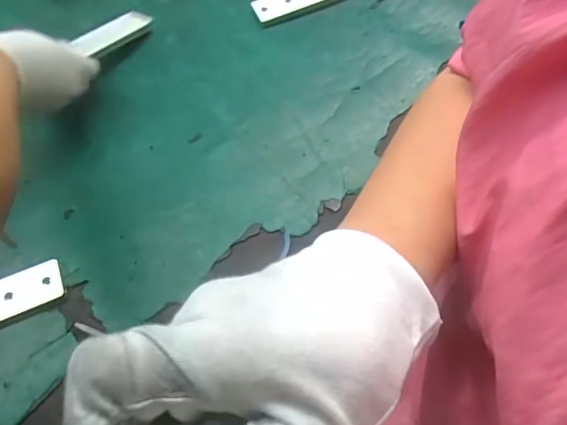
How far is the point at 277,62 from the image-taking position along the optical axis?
1.829ft

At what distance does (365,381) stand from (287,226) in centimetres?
33.6

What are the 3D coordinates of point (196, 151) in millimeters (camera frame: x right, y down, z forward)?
(-92, -66, 519)

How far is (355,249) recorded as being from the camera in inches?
7.36

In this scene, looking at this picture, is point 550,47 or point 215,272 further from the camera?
point 215,272

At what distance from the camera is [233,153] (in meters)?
0.518

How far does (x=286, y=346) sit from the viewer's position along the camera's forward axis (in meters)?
0.137

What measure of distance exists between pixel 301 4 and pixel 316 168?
0.785 feet

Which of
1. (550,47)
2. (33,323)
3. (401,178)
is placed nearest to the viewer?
(550,47)

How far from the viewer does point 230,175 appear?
0.503m

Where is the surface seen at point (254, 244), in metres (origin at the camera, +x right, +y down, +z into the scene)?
(-0.027, 0.030, 0.470)

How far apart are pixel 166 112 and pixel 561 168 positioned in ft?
1.487

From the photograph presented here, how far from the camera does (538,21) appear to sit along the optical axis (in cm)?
17.3

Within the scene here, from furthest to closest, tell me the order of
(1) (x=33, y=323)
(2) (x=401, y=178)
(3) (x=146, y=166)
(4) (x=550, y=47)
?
(3) (x=146, y=166), (1) (x=33, y=323), (2) (x=401, y=178), (4) (x=550, y=47)

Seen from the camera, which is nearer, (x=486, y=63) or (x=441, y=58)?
(x=486, y=63)

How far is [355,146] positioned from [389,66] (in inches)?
4.83

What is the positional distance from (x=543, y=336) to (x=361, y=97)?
1.391 feet

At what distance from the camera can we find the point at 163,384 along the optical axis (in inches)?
5.10

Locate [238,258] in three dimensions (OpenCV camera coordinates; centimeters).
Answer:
(-4.2, 4.2, 46.2)

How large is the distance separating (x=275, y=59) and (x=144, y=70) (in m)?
0.152

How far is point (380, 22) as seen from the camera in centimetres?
58.2

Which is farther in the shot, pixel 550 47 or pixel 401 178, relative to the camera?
pixel 401 178

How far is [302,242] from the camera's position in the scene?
46.8 cm
